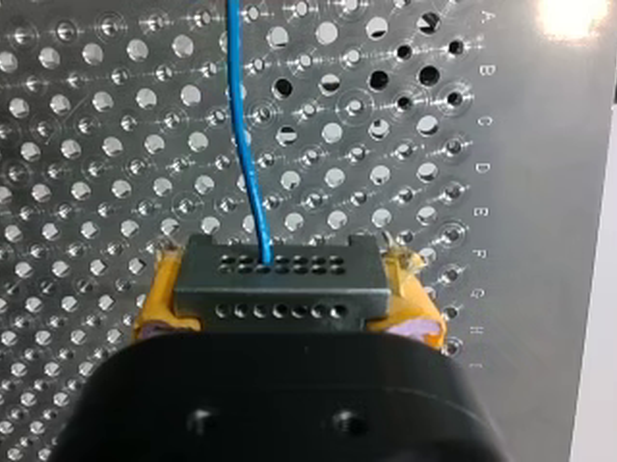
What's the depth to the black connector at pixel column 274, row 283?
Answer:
0.125 meters
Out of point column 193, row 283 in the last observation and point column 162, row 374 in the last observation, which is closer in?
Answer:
point column 162, row 374 in the last observation
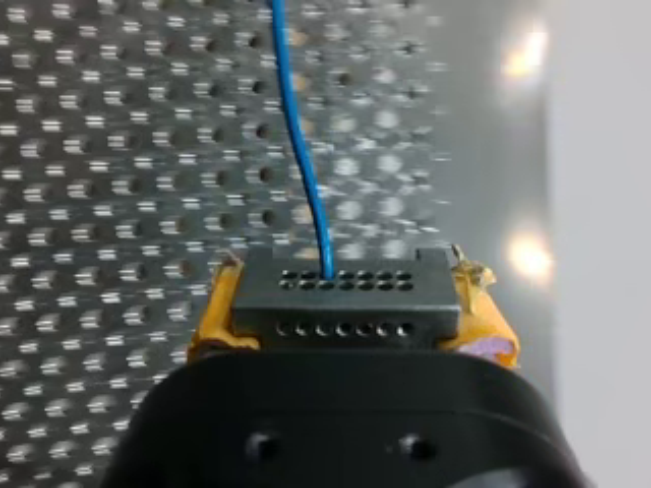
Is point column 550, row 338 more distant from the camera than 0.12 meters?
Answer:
yes
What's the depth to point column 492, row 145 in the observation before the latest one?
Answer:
0.248 meters
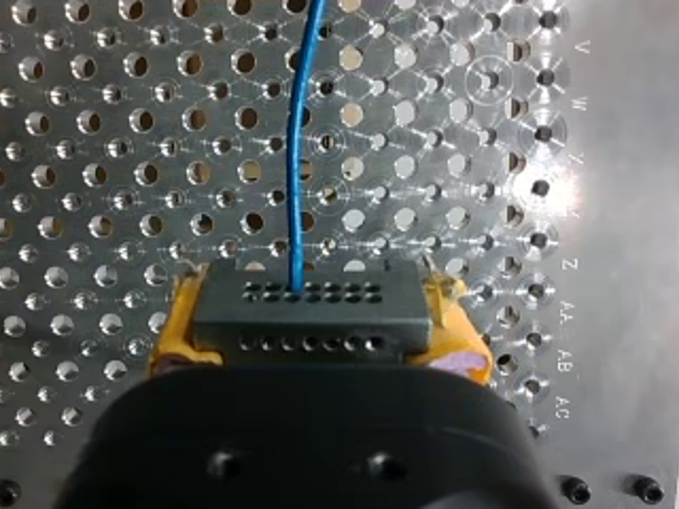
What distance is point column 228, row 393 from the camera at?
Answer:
0.083 meters
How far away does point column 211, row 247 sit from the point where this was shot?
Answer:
0.251 meters
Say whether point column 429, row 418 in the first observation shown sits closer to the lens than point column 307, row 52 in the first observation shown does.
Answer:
yes
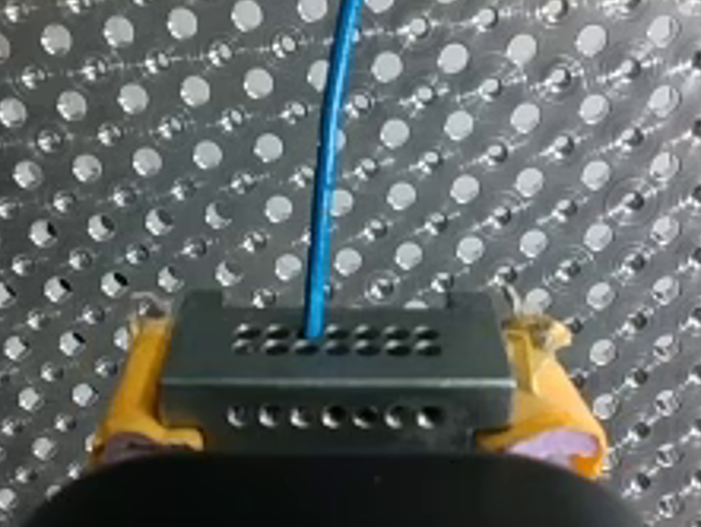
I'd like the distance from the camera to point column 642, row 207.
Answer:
0.298 meters
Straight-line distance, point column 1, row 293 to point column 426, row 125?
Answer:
0.157 meters
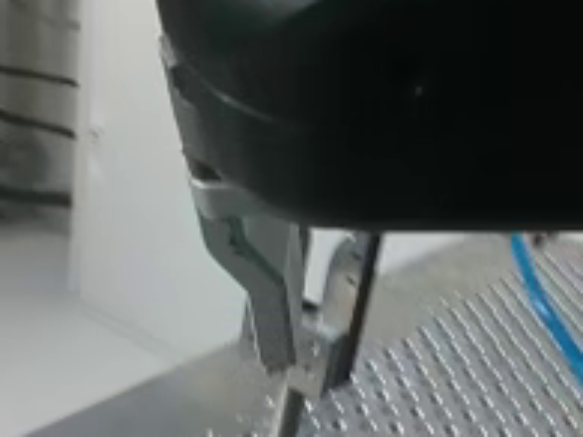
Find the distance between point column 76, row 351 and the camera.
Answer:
1.744 meters
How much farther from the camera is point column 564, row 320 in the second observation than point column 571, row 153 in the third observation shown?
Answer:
0.045 meters
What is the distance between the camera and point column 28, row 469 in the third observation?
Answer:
0.270 meters
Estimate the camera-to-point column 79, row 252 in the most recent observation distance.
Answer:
1.841 meters
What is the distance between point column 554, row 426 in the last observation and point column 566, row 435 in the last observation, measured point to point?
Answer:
0.008 meters
